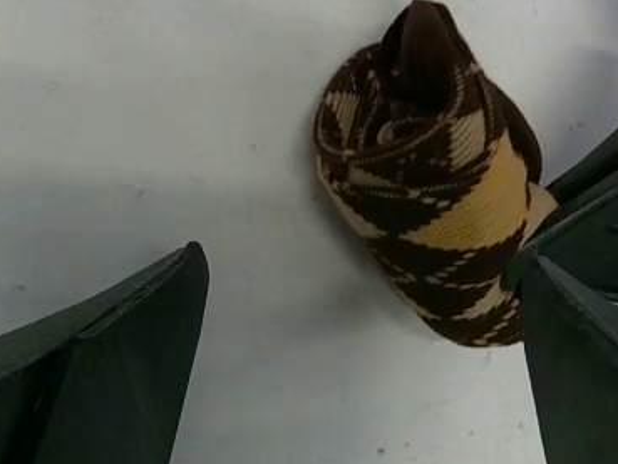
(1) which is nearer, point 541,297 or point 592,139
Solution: point 541,297
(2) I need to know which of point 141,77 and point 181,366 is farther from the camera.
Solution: point 141,77
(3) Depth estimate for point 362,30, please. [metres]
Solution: 0.209 m
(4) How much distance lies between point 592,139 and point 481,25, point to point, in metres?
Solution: 0.084 m
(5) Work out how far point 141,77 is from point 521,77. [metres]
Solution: 0.151 m
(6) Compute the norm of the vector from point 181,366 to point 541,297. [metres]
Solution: 0.074 m
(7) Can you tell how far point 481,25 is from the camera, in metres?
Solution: 0.238 m
